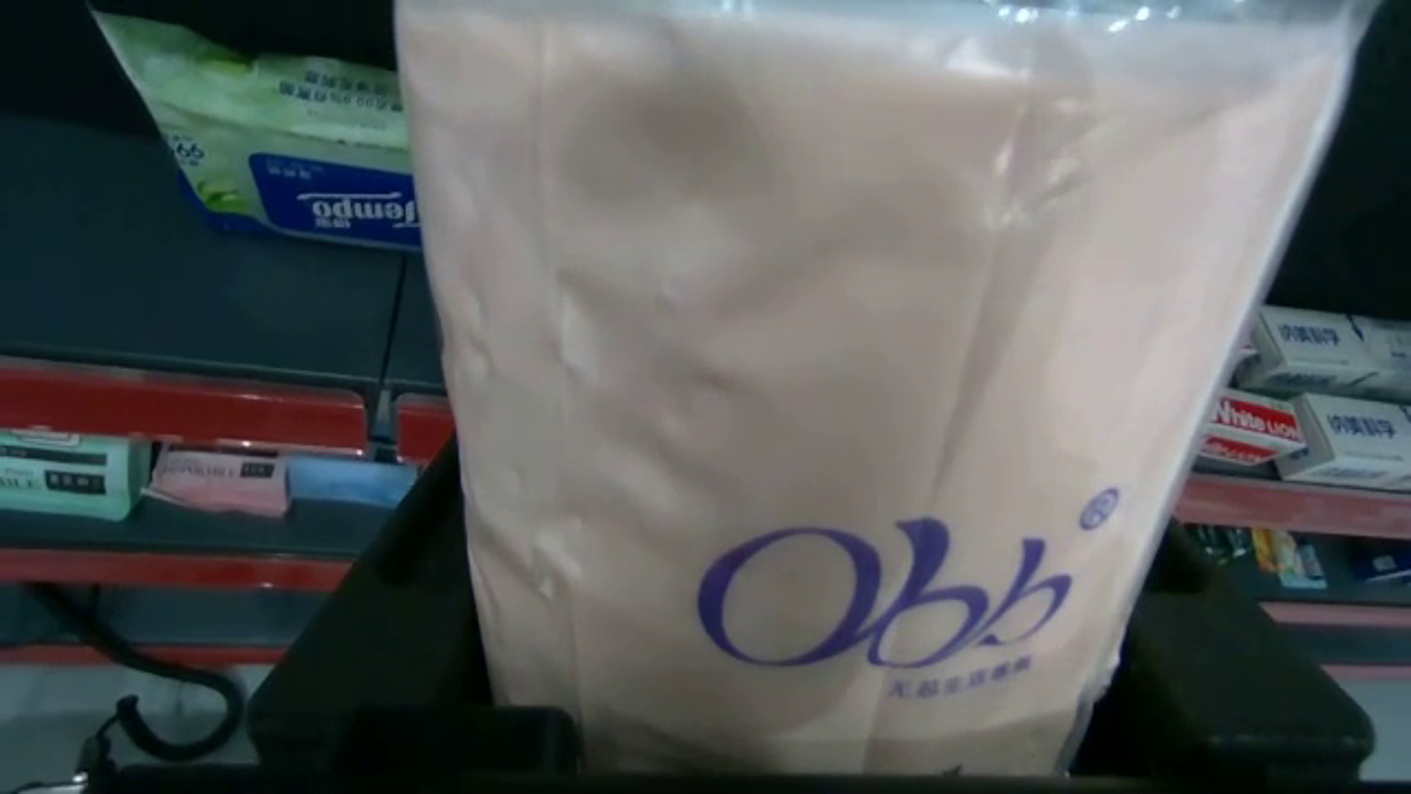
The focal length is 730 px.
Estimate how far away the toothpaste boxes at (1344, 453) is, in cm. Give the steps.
Physical size ≈ 6.7 cm
Edges: (1341, 486), (1349, 401)
Apparent size = √((1349 - 1341)² + (486 - 401)²) = 85 px
Depth = focal length × physical size / apparent size = 730 × 6.7 / 85 = 57.5 cm
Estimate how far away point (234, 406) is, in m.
0.360
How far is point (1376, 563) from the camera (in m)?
1.023
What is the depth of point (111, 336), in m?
0.351
